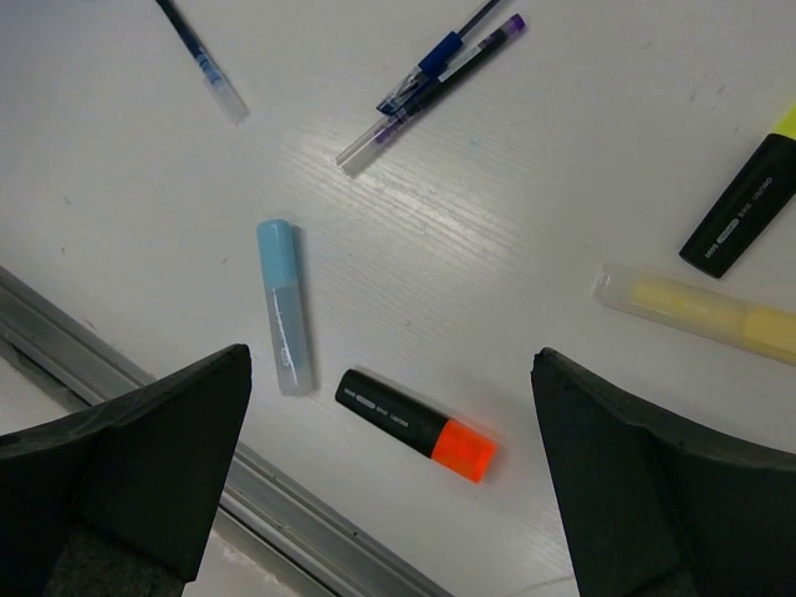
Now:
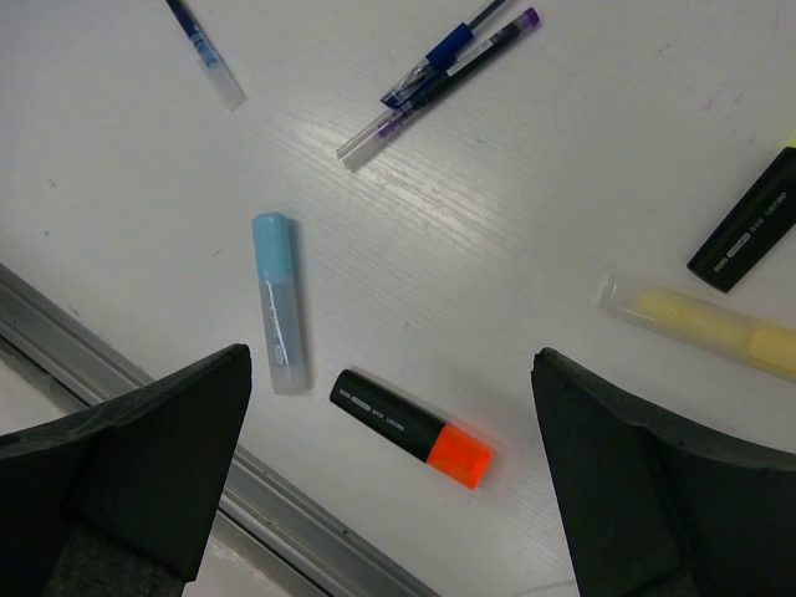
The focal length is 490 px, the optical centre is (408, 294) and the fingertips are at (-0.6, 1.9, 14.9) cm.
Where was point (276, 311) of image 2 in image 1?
[280, 314]
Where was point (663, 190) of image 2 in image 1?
[652, 182]
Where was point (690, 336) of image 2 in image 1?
[685, 322]
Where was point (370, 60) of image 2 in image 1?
[365, 71]
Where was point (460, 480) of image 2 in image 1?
[465, 474]
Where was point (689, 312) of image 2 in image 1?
[683, 299]
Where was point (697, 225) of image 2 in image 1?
[687, 214]
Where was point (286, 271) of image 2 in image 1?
[291, 275]
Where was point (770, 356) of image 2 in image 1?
[765, 338]
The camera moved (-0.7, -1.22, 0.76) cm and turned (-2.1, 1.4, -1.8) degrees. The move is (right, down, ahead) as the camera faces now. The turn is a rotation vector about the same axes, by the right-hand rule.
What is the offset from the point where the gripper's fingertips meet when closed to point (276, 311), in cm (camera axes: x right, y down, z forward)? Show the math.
Match in image 1: (280, 314)
Lens distortion: small
With the camera's turn undone = (280, 314) rotated by (2.1, -1.4, 1.8) degrees = (267, 292)
Parallax in y = 292 − 311 = -19 px
Pixels from centre = 292 − 294 = -2 px
Depth = (focal length × move down − pixels from centre × move ahead) ÷ parallax = (490 × (-1.22) − (-2) × 0.76) ÷ (-19) = (-597.8 − (-1.52)) ÷ (-19) = -596.28 ÷ (-19) = 31.4 cm
Right of the camera = (x − centre x) × depth ÷ focal length = (276 − 408) × 31.4 ÷ 490 = -8.5 cm
Down from the camera = (y − centre y) × depth ÷ focal length = (311 − 294) × 31.4 ÷ 490 = 1.1 cm
From the fingertips = (right, down, depth) − fingertips = (-8.5, 1.1, 31.4) − (-0.6, 1.9, 14.9) = (-7.9, -0.8, 16.5) cm
Would closing now pinch that exact spot? no
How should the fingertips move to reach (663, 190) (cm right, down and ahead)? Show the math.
Match in image 1: (652, 182)
Lens distortion: small
With the camera's turn undone = (652, 182) rotated by (2.1, -1.4, 1.8) degrees = (643, 172)
Parallax in x = 643 − 663 = -20 px
Pixels from centre = 643 − 408 = 235 px
Depth = (focal length × move right − pixels from centre × move ahead) ÷ parallax = (490 × (-0.7) − 235 × 0.76) ÷ (-20) = (-343 − 178.6) ÷ (-20) = -521.6 ÷ (-20) = 26.1 cm
Right of the camera = (x − centre x) × depth ÷ focal length = (663 − 408) × 26.1 ÷ 490 = 13.6 cm
Down from the camera = (y − centre y) × depth ÷ focal length = (190 − 294) × 26.1 ÷ 490 = -5.5 cm
From the fingertips = (right, down, depth) − fingertips = (13.6, -5.5, 26.1) − (-0.6, 1.9, 14.9) = (14.2, -7.4, 11.2) cm
Would closing now pinch that exact spot? no
